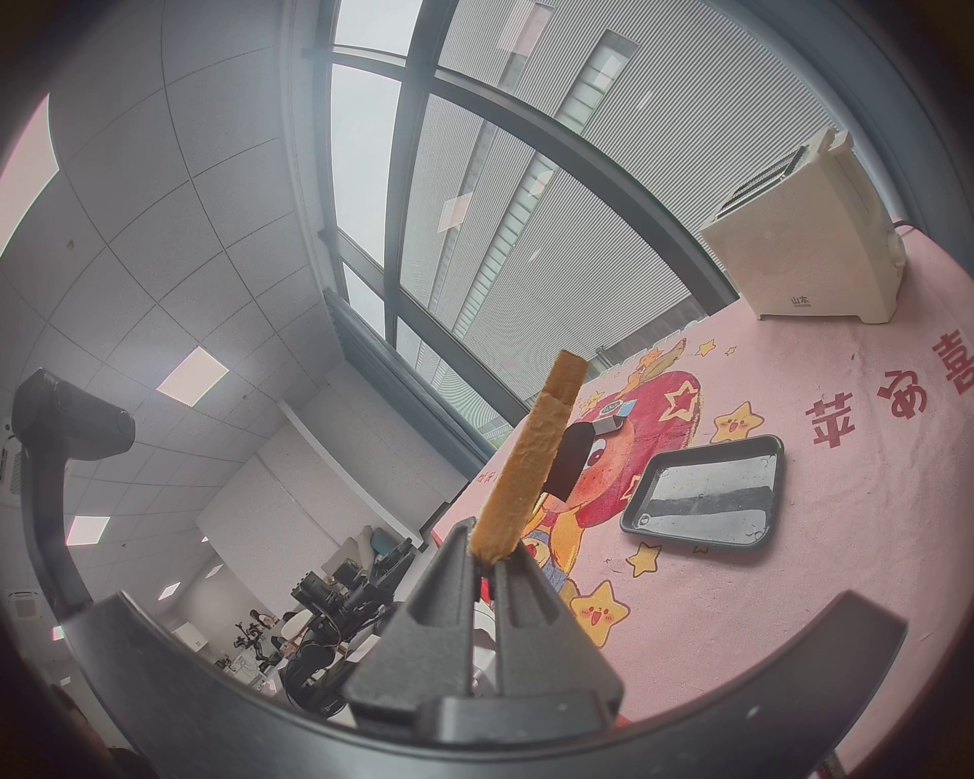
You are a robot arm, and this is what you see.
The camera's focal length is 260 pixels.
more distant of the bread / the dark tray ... the dark tray
